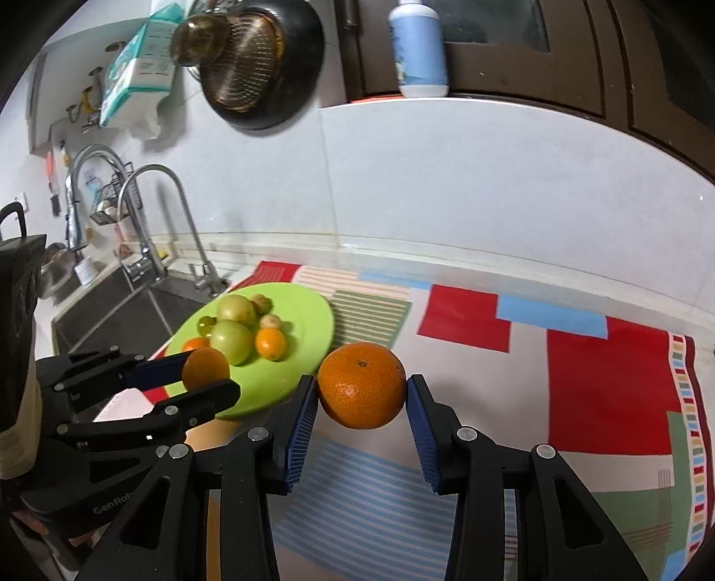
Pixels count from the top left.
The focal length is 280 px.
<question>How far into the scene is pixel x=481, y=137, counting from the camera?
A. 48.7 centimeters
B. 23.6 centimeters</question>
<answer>B</answer>
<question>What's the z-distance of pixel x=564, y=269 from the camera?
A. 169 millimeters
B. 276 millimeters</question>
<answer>B</answer>
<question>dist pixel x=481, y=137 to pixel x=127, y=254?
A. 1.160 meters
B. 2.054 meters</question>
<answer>A</answer>
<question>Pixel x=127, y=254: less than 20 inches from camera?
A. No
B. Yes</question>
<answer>A</answer>
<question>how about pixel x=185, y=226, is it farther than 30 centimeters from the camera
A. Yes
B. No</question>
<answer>A</answer>
